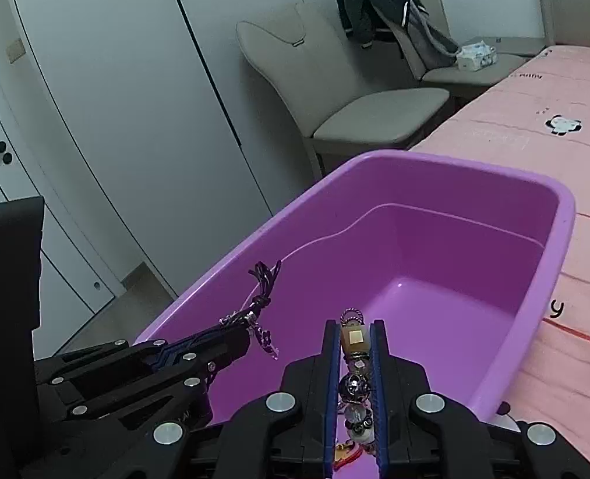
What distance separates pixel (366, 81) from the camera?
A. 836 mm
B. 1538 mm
B
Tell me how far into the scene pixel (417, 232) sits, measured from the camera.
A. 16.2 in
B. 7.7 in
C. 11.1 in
A
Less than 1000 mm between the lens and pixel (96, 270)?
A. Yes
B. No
B
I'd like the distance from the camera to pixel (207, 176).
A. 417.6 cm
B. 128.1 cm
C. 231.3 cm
B
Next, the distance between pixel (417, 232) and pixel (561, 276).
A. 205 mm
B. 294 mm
A
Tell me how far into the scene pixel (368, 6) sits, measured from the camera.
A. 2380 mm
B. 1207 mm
B
